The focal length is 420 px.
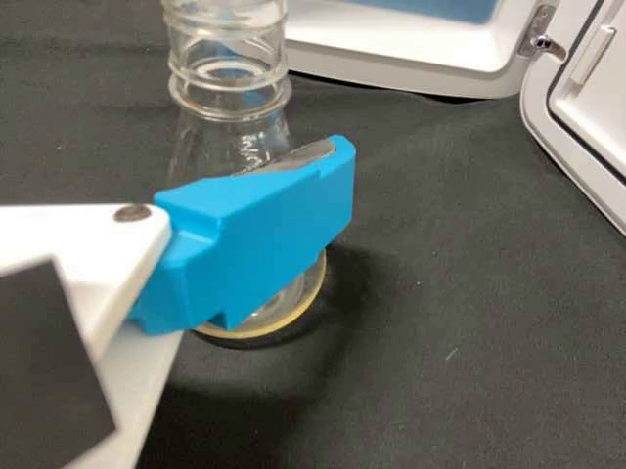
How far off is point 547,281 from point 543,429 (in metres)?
0.081

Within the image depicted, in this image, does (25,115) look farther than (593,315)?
Yes

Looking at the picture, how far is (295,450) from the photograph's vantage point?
0.547ft

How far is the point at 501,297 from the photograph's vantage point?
22.1 cm

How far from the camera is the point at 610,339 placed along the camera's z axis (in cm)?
21.0

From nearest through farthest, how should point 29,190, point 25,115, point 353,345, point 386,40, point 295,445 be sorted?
point 295,445, point 353,345, point 29,190, point 25,115, point 386,40

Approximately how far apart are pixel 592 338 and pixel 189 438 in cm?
19.1

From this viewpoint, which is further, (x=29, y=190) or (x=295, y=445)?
(x=29, y=190)

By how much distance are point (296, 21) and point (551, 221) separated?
0.807 feet

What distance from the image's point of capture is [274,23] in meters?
0.122

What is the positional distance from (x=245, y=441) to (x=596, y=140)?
265 millimetres

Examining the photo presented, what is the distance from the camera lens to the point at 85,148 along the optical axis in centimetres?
27.4

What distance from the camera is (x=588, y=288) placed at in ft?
0.751

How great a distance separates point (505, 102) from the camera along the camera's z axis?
33.6cm

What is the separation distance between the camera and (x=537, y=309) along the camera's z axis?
218 mm

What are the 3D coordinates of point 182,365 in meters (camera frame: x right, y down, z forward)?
(-0.055, 0.057, 0.186)

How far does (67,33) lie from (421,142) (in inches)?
12.18

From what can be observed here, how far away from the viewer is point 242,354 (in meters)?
0.191

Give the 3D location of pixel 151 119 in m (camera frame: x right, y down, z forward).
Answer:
(-0.110, -0.080, 0.298)

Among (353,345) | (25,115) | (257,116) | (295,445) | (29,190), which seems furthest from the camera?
(25,115)

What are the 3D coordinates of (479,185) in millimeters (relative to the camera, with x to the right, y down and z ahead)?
(110, -32, 276)

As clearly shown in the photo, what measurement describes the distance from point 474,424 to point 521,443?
0.019 meters

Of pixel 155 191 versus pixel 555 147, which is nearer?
pixel 155 191
